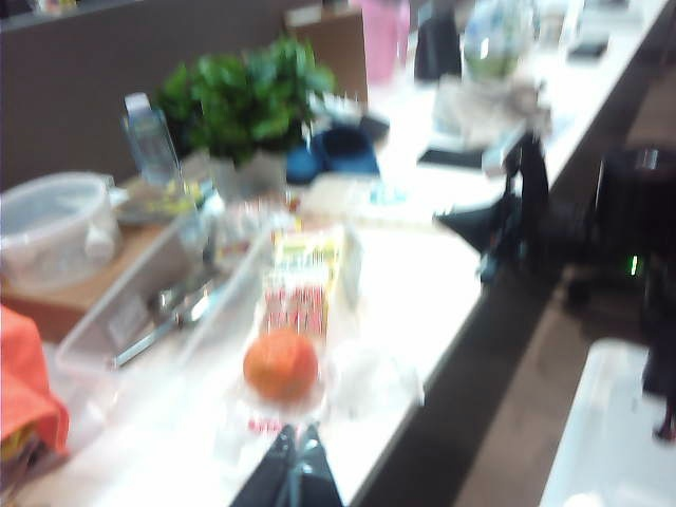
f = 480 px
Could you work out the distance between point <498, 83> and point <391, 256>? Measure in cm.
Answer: Approximately 53.4 centimeters.
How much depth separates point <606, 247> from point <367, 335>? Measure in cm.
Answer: Approximately 17.8 centimeters.
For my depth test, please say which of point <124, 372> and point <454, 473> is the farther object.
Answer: Point <454, 473>.
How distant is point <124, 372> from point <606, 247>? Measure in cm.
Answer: Approximately 54.1 centimeters.
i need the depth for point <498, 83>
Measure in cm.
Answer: Approximately 100.8 centimeters.
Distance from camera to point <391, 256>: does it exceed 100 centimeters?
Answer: No.
